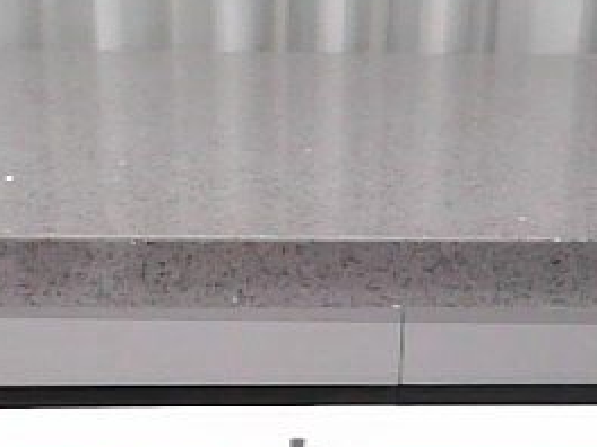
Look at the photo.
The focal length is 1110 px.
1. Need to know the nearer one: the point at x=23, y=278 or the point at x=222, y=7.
Closer: the point at x=23, y=278
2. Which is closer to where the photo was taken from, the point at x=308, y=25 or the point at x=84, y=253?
The point at x=84, y=253 is in front.
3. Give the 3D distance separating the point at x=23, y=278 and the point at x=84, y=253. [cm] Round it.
Roughly 3 centimeters in a straight line.
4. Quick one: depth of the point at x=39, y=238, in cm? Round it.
Maybe 56 centimeters.
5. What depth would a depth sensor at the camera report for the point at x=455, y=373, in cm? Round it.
It's 60 centimeters away.
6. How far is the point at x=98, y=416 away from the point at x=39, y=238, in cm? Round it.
That's roughly 10 centimeters.
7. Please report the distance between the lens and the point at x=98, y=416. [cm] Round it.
Close to 58 centimeters.
